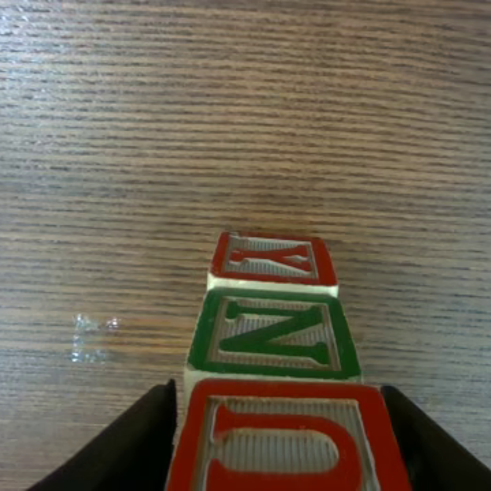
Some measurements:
(1) Vertical misalignment, gripper frame, to the small whitish wooden letter cube at x=272, y=334: how much and which way? Report lengths in mm.
Solution: 21 millimeters up
